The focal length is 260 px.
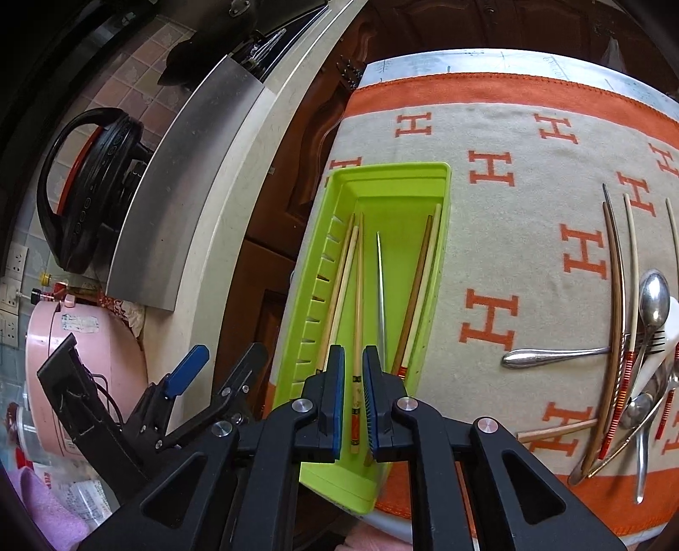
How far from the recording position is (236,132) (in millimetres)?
275

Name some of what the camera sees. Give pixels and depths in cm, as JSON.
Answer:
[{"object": "tray", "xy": [446, 190], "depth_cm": 17.9}, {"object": "cloth", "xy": [509, 211], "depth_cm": 19.4}, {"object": "metal chopstick", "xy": [380, 296], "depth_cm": 23.4}, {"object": "wooden chopsticks", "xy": [359, 276], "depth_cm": 24.9}]

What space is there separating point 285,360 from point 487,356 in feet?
0.557

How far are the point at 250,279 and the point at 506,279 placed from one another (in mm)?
279

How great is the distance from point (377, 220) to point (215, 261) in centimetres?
16.9

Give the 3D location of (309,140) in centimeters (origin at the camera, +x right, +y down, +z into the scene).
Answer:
(-6.4, -23.4, 35.4)

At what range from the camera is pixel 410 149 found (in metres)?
0.257

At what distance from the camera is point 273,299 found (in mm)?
344

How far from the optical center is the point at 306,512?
10.42 inches

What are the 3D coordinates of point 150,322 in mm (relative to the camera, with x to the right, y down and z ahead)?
(-291, 46, 293)

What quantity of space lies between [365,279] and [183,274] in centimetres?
20.4

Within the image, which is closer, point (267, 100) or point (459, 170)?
point (459, 170)

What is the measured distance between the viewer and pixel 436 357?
20.3 cm

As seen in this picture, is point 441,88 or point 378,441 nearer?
point 378,441

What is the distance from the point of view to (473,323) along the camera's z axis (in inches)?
7.64

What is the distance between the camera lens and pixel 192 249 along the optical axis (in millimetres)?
252

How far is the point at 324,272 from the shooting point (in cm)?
24.6
